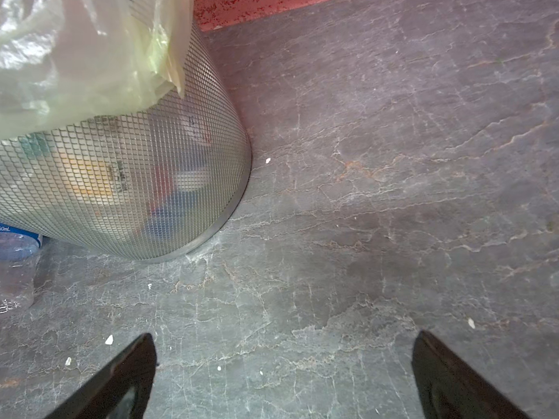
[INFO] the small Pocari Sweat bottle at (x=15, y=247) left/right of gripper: left
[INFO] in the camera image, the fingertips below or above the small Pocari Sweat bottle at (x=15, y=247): below
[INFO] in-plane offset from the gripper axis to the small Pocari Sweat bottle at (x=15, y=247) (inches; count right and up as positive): [-12.7, -4.3]
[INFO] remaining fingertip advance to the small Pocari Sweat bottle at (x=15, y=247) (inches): 8.1
